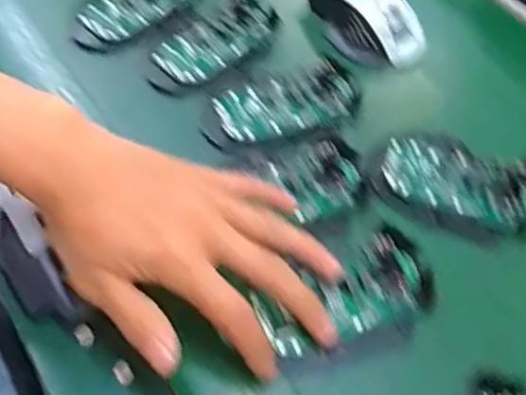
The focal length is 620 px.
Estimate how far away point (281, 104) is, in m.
0.440
